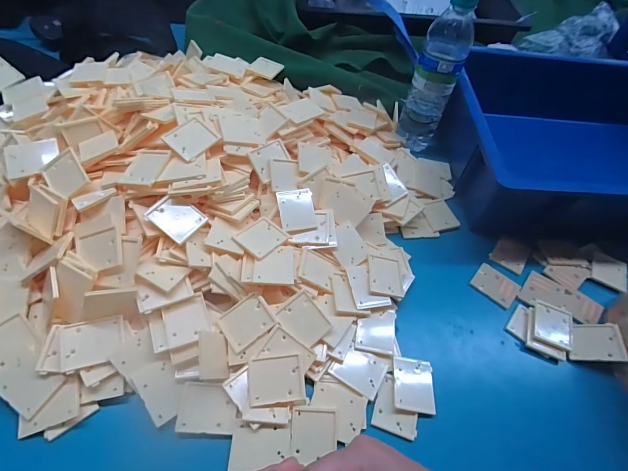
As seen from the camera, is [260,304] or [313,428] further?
[260,304]

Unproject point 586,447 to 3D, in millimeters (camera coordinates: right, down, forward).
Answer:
(276, 214, 347)

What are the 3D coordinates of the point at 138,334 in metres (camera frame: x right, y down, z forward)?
(-0.169, 0.096, 0.338)

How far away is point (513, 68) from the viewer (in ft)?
2.888

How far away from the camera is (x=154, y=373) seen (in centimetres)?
32.3

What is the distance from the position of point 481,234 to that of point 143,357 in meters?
0.429

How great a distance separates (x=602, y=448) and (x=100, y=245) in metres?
0.541

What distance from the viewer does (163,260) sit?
35.2cm

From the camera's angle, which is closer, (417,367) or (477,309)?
(417,367)

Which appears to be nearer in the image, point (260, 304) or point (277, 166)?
point (260, 304)

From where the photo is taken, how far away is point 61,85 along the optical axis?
1.535 ft

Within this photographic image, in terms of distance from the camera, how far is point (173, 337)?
1.094 feet

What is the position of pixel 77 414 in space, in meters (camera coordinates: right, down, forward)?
(-0.206, 0.157, 0.307)

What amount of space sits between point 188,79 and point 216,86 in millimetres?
39

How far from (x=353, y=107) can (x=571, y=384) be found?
1.484 feet

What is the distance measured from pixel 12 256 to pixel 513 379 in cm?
53.5

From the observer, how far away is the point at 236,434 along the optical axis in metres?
0.308

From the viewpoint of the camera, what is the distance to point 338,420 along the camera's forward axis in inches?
12.52

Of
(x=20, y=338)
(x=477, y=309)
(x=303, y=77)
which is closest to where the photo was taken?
(x=20, y=338)

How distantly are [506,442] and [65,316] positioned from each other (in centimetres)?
44.7

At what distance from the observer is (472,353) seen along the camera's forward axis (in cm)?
37.6

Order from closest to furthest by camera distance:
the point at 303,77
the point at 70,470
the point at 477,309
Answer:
the point at 70,470
the point at 477,309
the point at 303,77

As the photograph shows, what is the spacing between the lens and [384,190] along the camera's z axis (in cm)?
44.9
